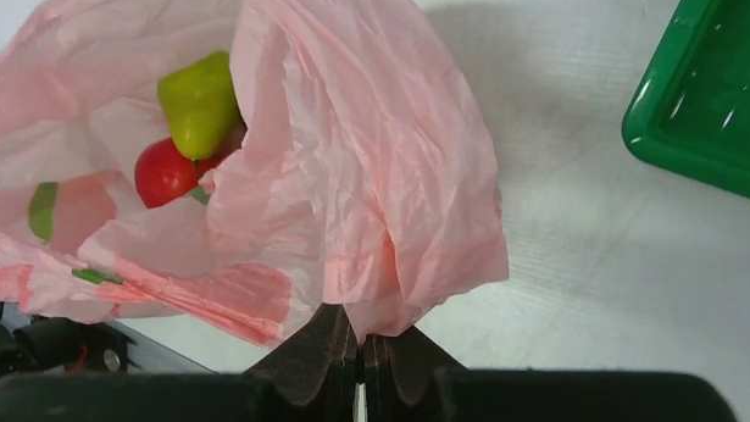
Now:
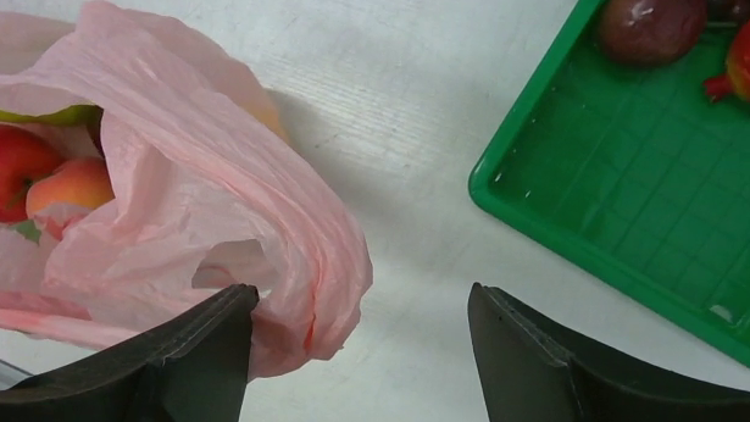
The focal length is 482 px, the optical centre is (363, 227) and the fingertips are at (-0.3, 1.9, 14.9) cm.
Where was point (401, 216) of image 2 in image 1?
[548, 186]
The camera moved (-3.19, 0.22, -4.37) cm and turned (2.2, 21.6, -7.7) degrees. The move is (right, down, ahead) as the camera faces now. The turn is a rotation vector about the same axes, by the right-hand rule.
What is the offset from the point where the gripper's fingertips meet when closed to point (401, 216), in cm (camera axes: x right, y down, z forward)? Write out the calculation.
Match in image 1: (548, 186)
Lens distortion: small
Without the rotation = (548, 186) rotated by (-2.2, -21.6, 7.7) degrees = (361, 219)
Parallax in x = 361 - 401 = -40 px
Pixels from centre = 361 - 363 = -2 px
Depth = (focal length × move right - pixels from centre × move ahead) / parallax = (482 × (-3.19) - (-2) × (-4.37)) / (-40) = (-1537.58 - 8.74) / (-40) = -1546.32 / (-40) = 38.7 cm
Right of the camera = (x - centre x) × depth / focal length = (401 - 363) × 38.7 / 482 = 3.1 cm
Down from the camera = (y - centre y) × depth / focal length = (216 - 227) × 38.7 / 482 = -0.9 cm
From the fingertips = (right, down, depth) - fingertips = (3.1, -0.9, 38.7) - (-0.3, 1.9, 14.9) = (3.4, -2.8, 23.8) cm
Would closing now pinch that exact spot? no
